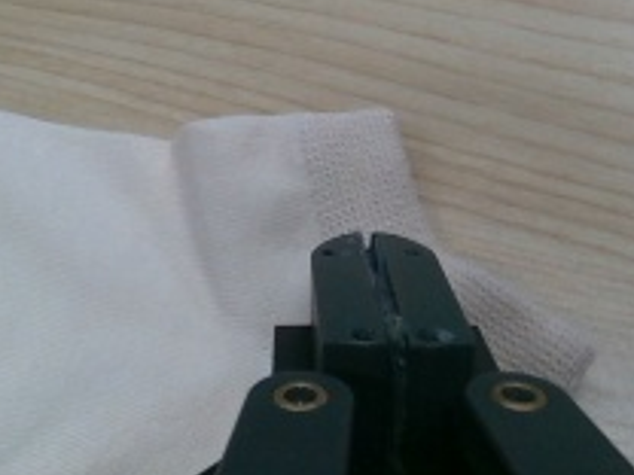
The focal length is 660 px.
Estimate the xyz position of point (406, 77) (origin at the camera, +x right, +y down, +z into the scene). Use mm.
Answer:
(19, -34, 141)

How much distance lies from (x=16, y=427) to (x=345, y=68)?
0.317 feet

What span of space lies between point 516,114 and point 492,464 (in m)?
0.085

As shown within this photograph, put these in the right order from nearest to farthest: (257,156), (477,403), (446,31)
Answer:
(477,403) < (257,156) < (446,31)

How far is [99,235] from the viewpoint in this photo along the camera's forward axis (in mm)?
132

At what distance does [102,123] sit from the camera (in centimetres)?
15.2

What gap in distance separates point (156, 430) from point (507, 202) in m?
0.072

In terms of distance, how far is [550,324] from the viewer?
96mm

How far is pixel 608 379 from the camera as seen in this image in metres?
0.101

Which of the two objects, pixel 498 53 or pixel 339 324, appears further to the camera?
pixel 498 53

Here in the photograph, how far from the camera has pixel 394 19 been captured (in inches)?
5.90

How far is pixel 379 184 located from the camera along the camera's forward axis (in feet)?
0.363

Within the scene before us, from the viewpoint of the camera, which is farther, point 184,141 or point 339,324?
point 184,141

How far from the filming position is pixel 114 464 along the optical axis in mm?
101

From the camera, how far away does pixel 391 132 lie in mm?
130

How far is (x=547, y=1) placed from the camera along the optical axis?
0.144 meters

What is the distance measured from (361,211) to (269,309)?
0.86 inches

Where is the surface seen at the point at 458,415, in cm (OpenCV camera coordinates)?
(1.5, 1.9, 7.2)

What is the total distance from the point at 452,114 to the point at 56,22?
0.108 metres

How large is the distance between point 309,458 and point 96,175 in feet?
0.323

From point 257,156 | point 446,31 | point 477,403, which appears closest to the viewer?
point 477,403

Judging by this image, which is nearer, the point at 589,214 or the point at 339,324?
the point at 339,324

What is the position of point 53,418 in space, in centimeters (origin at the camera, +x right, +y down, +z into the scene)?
(-4.6, 3.2, 11.5)
